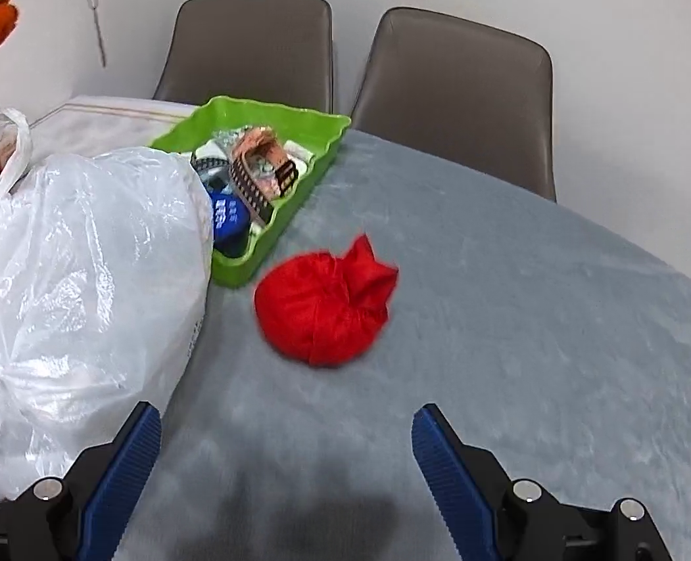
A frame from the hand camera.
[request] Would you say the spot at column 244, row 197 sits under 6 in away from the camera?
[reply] No.
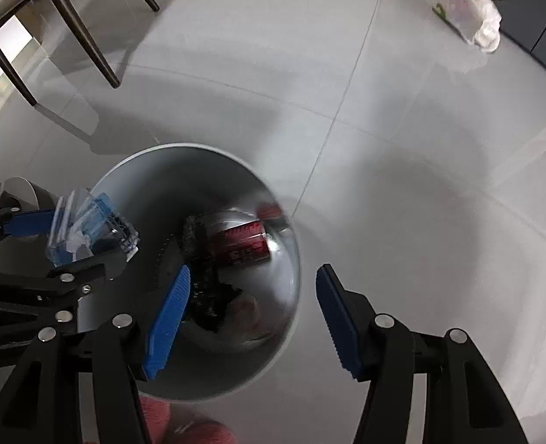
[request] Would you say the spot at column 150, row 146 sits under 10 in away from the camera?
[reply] No.
